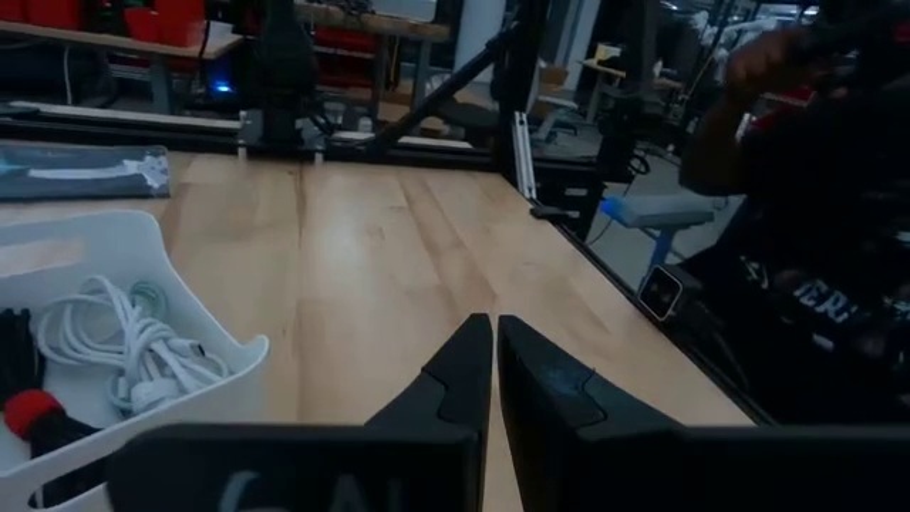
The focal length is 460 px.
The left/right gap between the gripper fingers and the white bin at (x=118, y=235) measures 23.2 cm to the left.
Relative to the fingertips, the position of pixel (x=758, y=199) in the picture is higher.
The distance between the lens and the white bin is 29.7 cm.
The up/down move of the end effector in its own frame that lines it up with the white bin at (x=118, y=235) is 3.1 cm down.
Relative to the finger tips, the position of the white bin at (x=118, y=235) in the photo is higher.
